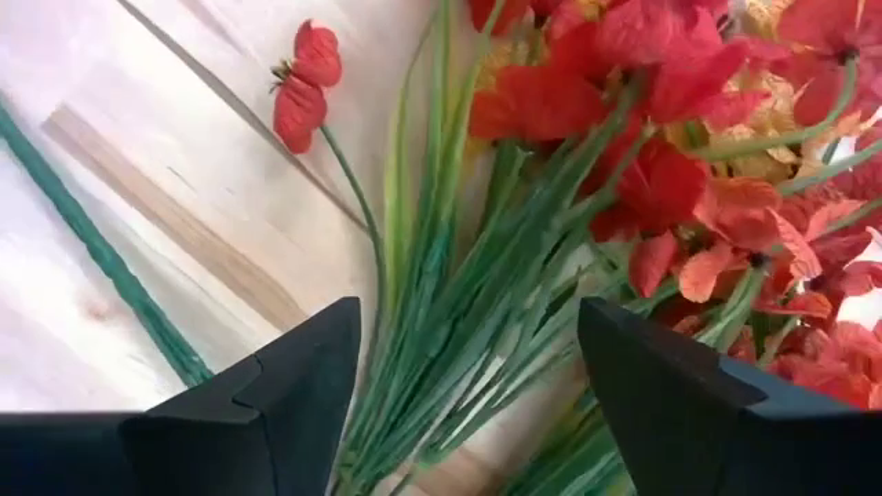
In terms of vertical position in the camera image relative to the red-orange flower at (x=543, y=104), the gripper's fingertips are further down.
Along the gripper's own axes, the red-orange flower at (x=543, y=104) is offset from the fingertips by 18 millimeters right, 49 millimeters up and 31 millimeters forward.
